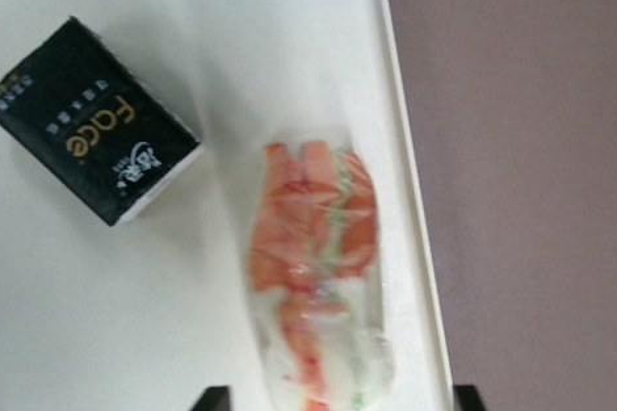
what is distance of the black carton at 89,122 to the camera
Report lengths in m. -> Seen from the camera, the black carton at 89,122 lies at a depth of 0.210m.
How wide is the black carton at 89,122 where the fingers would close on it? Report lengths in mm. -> The black carton at 89,122 measures 52mm across.
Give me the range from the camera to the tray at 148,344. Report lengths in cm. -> The estimated depth of the tray at 148,344 from the camera is 25.2cm.
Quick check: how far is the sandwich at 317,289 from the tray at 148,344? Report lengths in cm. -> The actual distance between the sandwich at 317,289 and the tray at 148,344 is close to 9.5cm.
